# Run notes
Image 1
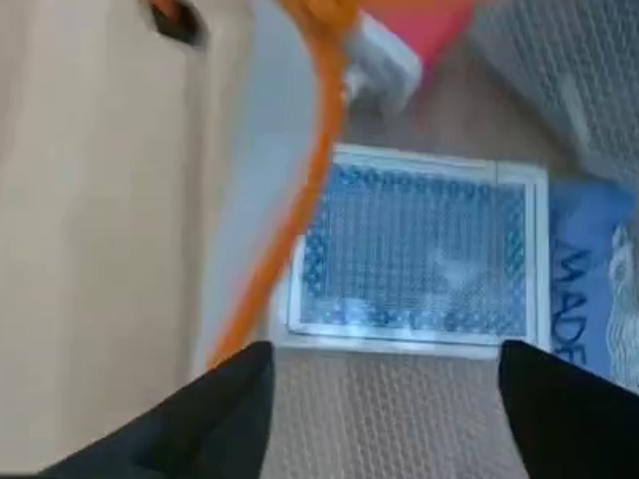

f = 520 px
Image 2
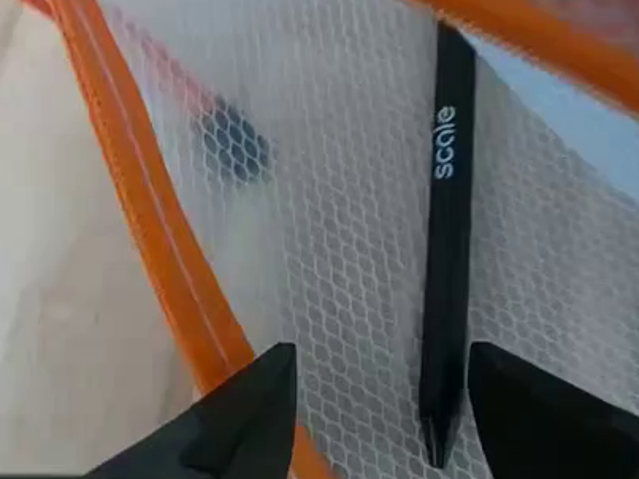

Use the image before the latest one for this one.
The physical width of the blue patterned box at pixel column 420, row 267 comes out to 0.093 m.
